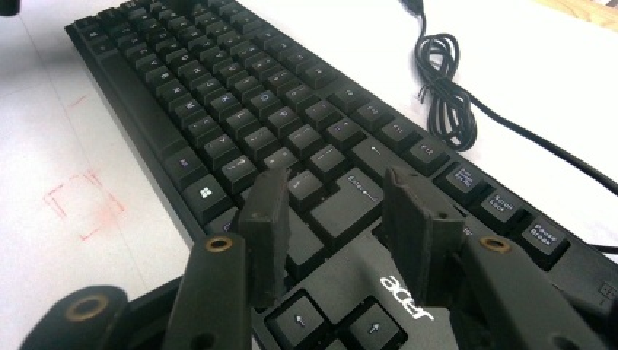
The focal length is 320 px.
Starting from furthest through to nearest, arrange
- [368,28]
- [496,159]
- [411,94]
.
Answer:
[368,28] → [411,94] → [496,159]

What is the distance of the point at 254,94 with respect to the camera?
0.192 m

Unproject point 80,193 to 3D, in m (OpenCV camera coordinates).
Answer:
(-0.127, 0.010, 0.175)

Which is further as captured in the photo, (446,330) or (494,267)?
(446,330)

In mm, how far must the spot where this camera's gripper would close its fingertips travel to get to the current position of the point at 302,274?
40

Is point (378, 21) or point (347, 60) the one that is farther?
point (378, 21)

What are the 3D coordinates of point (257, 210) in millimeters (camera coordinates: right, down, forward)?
(-12, 9, 76)

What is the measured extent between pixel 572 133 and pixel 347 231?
0.557ft

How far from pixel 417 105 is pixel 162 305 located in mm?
197

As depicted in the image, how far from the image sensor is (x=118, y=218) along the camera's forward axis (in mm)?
165

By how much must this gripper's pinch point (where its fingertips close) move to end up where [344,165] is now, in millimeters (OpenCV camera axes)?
(9, -11, 45)

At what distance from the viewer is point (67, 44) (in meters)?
0.266

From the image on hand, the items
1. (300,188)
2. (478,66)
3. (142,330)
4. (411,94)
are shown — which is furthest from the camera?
(478,66)

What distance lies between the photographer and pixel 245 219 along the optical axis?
7.3 cm

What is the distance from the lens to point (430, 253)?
0.073 meters

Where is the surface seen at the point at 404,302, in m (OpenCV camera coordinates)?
(0.037, 0.049, 0.121)

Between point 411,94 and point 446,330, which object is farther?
point 411,94

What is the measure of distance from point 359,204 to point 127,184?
0.130m

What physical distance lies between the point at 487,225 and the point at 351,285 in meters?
0.066

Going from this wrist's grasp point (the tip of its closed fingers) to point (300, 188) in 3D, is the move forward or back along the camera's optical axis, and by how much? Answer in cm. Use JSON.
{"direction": "forward", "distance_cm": 3.6}

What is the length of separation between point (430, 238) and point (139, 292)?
13.1 cm

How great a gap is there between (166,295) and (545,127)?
23.4 centimetres

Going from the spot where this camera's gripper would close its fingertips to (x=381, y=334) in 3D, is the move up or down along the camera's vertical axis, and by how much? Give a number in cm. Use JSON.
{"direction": "down", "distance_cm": 5.0}

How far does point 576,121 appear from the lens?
0.670 ft

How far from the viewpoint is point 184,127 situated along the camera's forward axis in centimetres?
18.0

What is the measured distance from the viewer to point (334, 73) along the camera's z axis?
200 mm

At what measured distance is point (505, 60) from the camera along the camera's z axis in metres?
0.246
